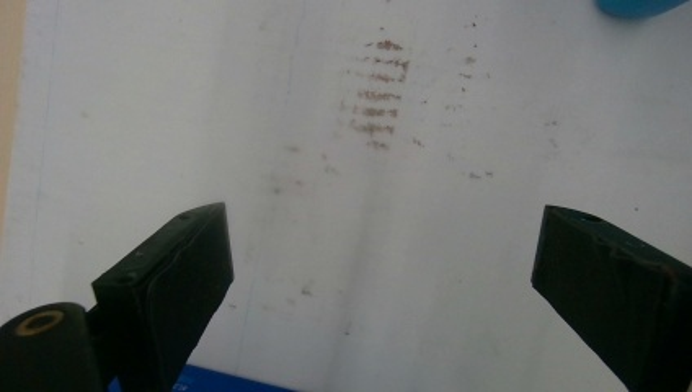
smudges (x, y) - x=376, y=93
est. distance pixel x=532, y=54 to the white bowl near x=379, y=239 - Not in the image
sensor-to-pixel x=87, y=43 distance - 10.1 in
